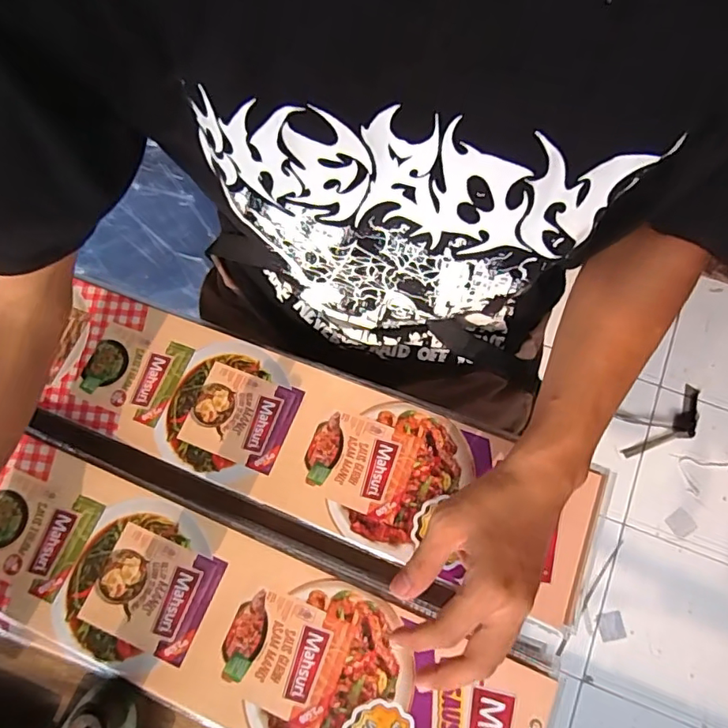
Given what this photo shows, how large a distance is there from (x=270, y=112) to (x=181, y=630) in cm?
37.2

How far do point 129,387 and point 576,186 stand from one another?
408mm

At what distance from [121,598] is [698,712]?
3.958ft

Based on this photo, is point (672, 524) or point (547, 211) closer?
point (547, 211)

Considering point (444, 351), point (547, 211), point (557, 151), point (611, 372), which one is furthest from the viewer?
point (444, 351)

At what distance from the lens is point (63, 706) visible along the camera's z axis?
16.23 inches

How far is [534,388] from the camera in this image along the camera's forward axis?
0.580 metres

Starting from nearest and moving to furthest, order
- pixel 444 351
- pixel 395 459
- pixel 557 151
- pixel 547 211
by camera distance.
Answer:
pixel 557 151, pixel 547 211, pixel 395 459, pixel 444 351

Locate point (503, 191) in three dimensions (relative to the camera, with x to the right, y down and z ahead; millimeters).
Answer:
(65, -80, 244)

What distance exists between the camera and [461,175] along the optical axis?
0.803 ft

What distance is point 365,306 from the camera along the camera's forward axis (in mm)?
404

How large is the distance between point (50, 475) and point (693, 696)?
4.164 feet

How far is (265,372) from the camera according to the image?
480 mm

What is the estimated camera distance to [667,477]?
1162 millimetres

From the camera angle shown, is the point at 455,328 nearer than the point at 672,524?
Yes

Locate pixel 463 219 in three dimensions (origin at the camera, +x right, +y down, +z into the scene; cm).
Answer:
(5.1, -7.4, 26.8)

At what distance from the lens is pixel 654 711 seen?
1073 mm

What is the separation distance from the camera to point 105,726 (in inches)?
14.20

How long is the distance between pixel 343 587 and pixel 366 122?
334 millimetres

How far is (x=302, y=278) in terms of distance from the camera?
0.406 m

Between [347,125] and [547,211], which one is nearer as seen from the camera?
[347,125]

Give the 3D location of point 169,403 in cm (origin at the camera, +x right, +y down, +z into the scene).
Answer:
(-17.6, 3.5, 47.5)

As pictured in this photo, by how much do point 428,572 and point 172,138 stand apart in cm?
33.1
